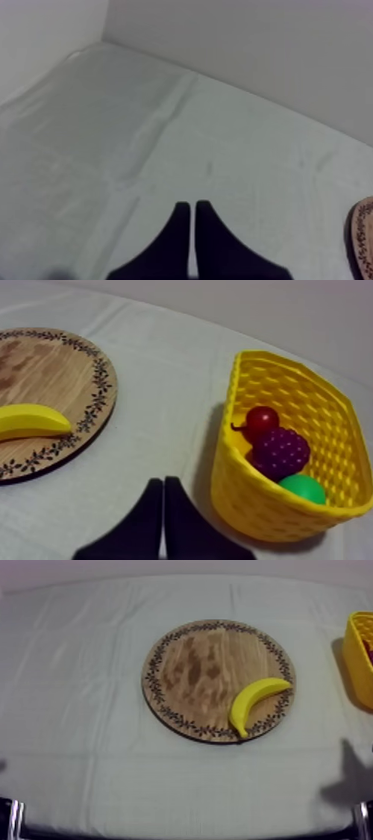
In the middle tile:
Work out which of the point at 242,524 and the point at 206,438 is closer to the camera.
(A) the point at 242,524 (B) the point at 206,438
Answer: A
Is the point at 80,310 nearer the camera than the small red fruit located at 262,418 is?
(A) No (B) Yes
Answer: A
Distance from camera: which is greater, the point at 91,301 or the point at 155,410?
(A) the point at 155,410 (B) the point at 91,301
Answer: B
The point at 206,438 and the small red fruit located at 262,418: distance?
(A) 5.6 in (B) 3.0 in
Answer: B
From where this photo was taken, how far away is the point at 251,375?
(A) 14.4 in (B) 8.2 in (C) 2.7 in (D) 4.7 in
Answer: A
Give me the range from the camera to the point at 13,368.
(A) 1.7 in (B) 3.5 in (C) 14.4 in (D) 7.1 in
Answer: C
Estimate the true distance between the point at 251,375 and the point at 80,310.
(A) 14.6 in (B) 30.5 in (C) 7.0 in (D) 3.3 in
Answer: A
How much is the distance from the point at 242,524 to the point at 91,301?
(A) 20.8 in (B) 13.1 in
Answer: A
